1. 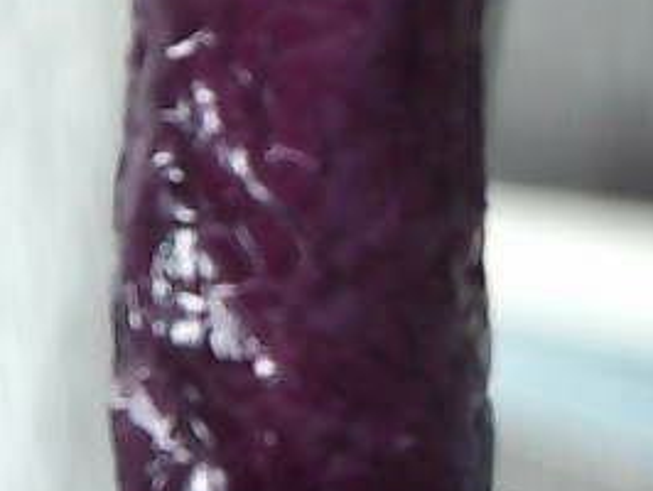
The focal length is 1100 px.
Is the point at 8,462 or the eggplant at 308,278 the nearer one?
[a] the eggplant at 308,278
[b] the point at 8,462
[a] the eggplant at 308,278
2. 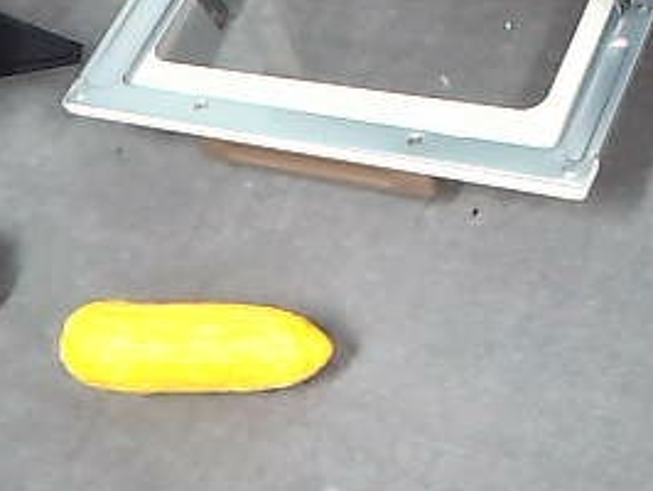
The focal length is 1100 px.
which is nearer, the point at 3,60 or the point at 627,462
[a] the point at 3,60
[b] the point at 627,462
[b] the point at 627,462
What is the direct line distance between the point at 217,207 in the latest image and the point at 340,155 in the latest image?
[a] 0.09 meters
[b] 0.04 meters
[a] 0.09 meters
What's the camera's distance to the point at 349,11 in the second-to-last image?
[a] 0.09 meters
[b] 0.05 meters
[a] 0.09 meters
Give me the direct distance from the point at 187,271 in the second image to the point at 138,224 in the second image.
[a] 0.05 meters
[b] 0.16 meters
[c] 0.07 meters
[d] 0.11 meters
[a] 0.05 meters
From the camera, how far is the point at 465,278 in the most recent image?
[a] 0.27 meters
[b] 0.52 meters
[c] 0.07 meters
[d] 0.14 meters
[b] 0.52 meters
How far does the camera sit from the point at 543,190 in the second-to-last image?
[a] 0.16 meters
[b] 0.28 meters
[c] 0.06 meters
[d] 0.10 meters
[b] 0.28 meters
